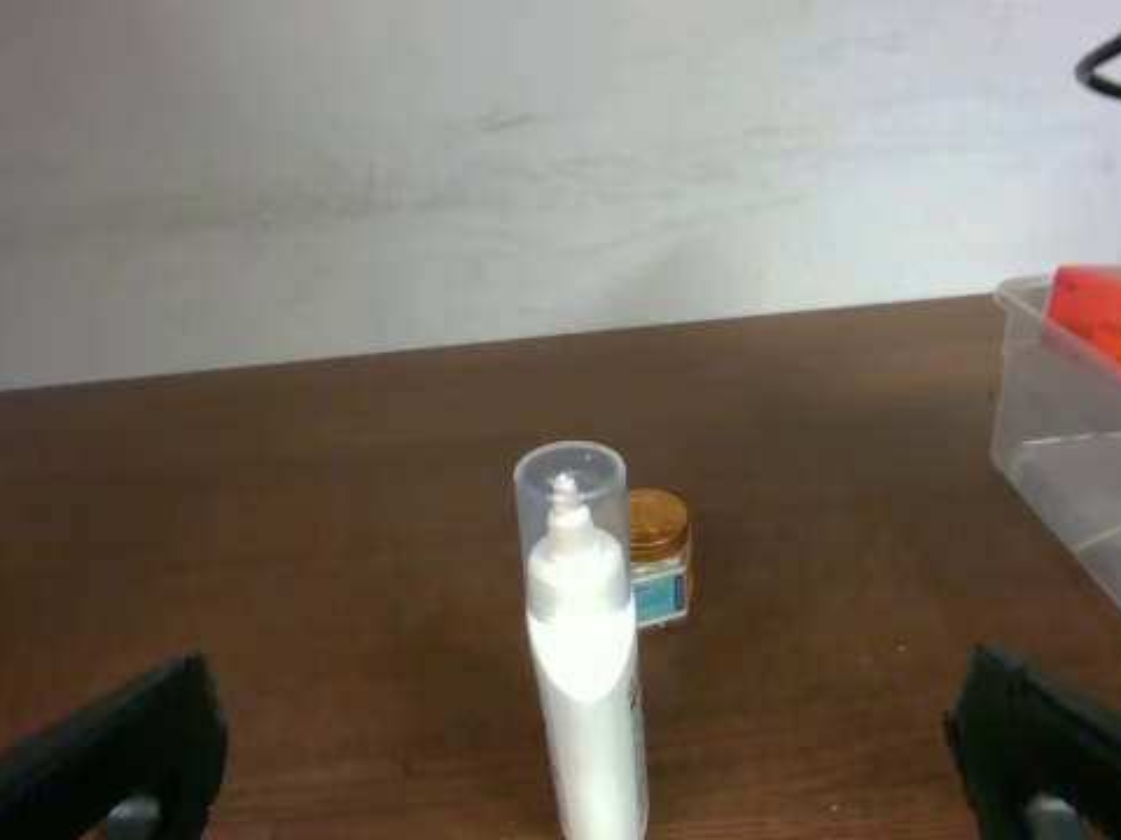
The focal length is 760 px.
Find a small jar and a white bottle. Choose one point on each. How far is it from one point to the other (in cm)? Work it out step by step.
Small jar: at (657, 512), depth ≈ 31.7 cm
White bottle: at (580, 596), depth ≈ 19.1 cm
Gap in the image plane ≈ 3.0 cm
Depth gap = 31.7 - 19.1 = 12.6 cm
Straight-line distance = √(gap in the image plane² + depth gap²) = √(3.0² + 12.6²) = 13.0 cm
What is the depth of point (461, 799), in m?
0.272
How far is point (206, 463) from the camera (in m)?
0.500
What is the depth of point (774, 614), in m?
0.337
